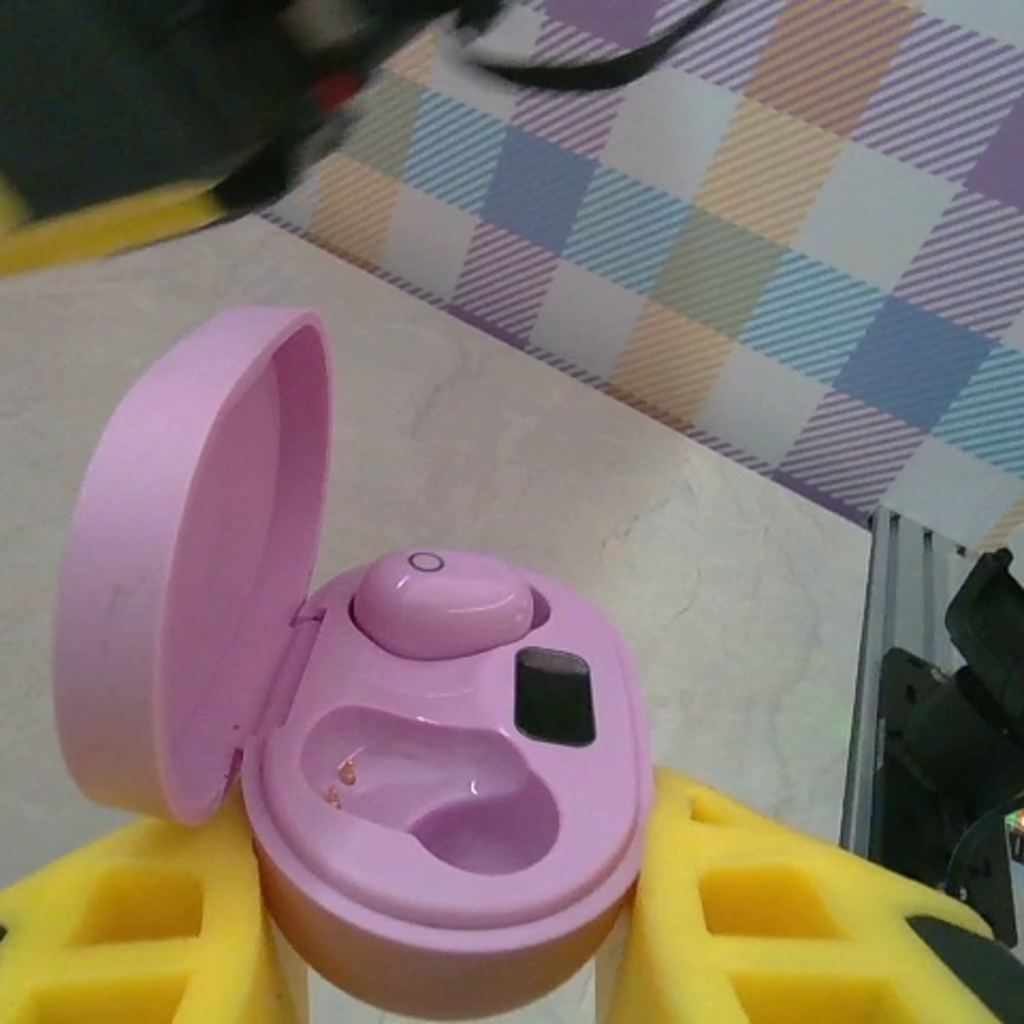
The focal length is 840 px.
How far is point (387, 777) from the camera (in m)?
0.079
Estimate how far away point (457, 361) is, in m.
0.713
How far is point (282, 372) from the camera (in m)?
0.096
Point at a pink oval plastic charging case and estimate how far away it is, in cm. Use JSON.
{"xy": [429, 726], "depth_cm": 8.1}
